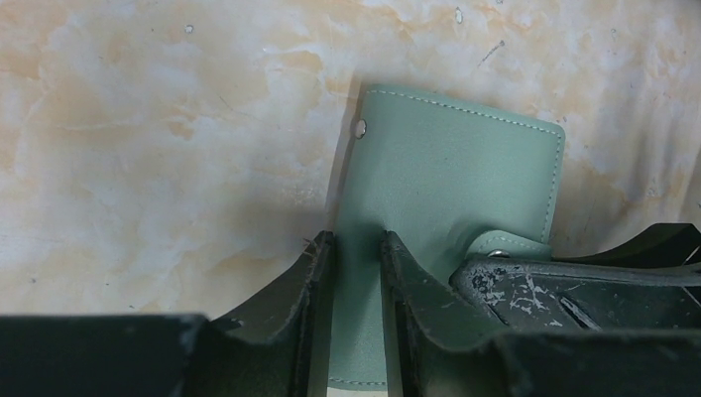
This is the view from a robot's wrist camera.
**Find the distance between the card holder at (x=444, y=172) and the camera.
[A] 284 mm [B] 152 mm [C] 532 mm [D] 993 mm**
[B] 152 mm

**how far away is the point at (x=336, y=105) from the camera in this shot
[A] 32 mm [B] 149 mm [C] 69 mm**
[B] 149 mm

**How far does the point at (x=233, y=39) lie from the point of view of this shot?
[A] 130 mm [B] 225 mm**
[A] 130 mm

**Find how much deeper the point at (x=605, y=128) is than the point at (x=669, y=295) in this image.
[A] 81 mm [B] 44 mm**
[A] 81 mm

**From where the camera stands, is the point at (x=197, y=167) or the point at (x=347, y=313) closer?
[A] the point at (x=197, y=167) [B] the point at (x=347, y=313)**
[A] the point at (x=197, y=167)

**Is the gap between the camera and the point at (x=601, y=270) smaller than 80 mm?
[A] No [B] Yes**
[A] No

